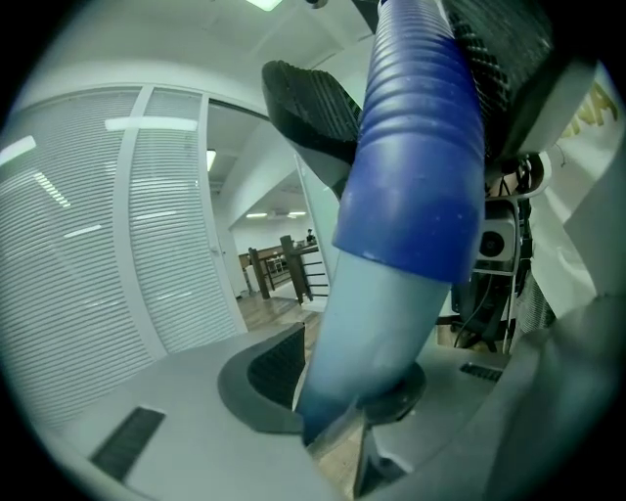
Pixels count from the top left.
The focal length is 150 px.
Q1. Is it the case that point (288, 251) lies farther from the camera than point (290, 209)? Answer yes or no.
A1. no

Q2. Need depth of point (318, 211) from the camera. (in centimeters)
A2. 144

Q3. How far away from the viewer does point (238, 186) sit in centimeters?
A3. 329

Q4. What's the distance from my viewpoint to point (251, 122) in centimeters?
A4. 230

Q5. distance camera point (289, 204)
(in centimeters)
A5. 404

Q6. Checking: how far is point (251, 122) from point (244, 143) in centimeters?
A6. 58

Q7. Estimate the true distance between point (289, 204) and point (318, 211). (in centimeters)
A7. 286

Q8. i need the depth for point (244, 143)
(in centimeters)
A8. 275

